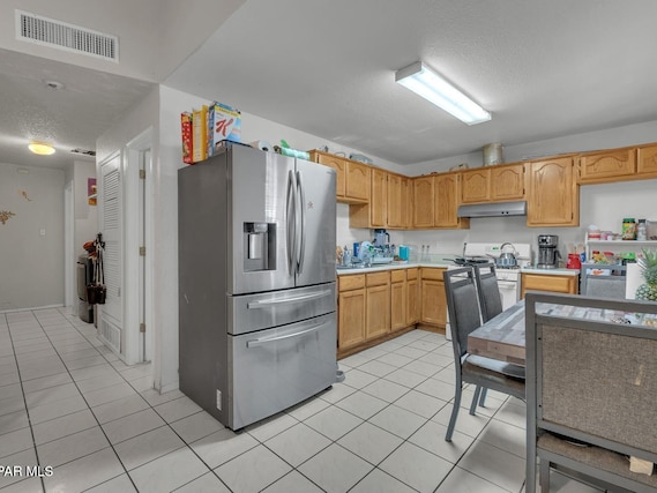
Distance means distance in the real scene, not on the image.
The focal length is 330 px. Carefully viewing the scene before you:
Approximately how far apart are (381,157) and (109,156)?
11.2 ft

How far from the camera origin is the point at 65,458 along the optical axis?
6.16ft

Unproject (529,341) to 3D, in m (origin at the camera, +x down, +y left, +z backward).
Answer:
(0.35, -0.74, -1.16)

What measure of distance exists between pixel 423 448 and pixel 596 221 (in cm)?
332

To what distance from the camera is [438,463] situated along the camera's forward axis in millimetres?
1759

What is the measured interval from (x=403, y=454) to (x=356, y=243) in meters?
2.82

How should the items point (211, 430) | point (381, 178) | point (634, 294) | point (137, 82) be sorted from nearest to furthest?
point (634, 294) → point (211, 430) → point (137, 82) → point (381, 178)

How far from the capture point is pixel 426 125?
3.42 m

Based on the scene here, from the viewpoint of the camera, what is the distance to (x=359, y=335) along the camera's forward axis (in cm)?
353

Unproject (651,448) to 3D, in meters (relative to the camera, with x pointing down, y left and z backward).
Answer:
(0.64, -1.02, -0.98)

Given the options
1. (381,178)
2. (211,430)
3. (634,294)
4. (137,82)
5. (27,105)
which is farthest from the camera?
(381,178)

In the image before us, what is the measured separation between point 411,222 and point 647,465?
13.2ft

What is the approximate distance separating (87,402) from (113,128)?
2.69 meters

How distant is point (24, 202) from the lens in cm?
563

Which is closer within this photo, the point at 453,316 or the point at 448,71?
the point at 453,316

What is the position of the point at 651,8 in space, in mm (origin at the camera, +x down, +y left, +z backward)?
(-1264, -1721, -1651)

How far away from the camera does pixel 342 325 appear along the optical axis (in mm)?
3333

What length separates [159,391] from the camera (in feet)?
8.69

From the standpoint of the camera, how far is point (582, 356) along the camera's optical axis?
1057 mm

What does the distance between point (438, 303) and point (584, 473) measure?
10.2 ft

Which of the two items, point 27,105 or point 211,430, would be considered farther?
point 27,105

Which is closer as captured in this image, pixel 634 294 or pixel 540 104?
pixel 634 294

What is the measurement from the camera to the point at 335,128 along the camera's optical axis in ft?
11.9
